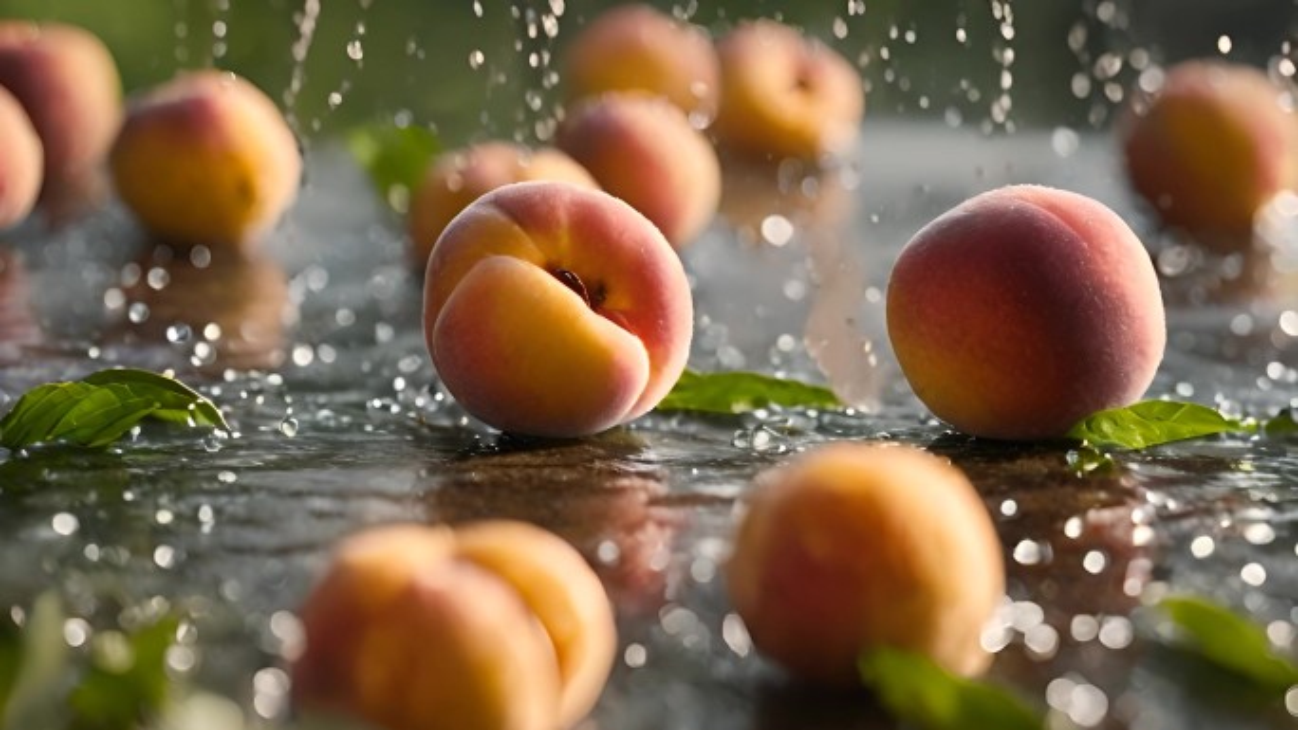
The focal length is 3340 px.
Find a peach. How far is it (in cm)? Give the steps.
Pixel: (1025, 313)
Edge pixels: (887, 321), (1162, 306)
Size in pixels = sqrt((1162 - 887)^2 + (321 - 306)^2) = 275 px
Physical size ≈ 6.9 cm
Depth = focal length * physical size / size in pixels = 3340 * 6.9 / 275 = 83.8 cm
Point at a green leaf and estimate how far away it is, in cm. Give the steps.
Pixel: (742, 393)
Edge pixels: (668, 393), (841, 402)
Size in pixels = sqrt((841 - 668)^2 + (402 - 393)^2) = 173 px
Physical size ≈ 4.6 cm
Depth = focal length * physical size / size in pixels = 3340 * 4.6 / 173 = 88.8 cm
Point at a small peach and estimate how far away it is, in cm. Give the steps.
Pixel: (866, 562)
Edge pixels: (729, 562), (1002, 562)
Size in pixels = 1002 - 729 = 273 px
Physical size ≈ 5.4 cm
Depth = focal length * physical size / size in pixels = 3340 * 5.4 / 273 = 66.1 cm
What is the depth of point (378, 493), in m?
0.784
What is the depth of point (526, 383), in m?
0.828
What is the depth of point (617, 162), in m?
1.161
